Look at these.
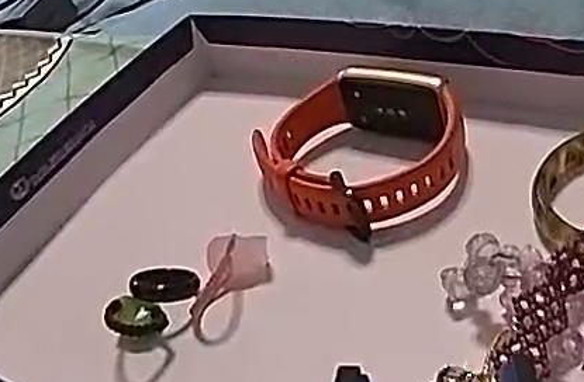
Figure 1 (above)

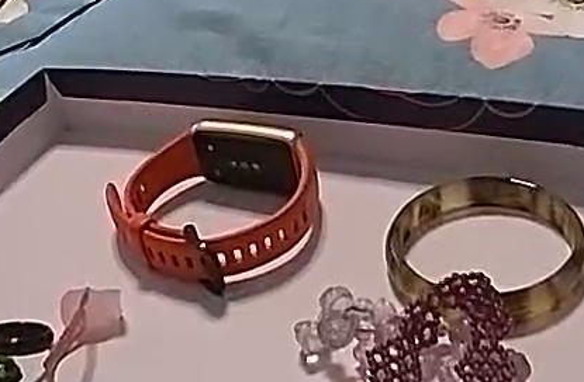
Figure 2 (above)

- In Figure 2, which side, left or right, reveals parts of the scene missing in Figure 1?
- Right.
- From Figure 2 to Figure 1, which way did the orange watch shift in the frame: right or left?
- Right.
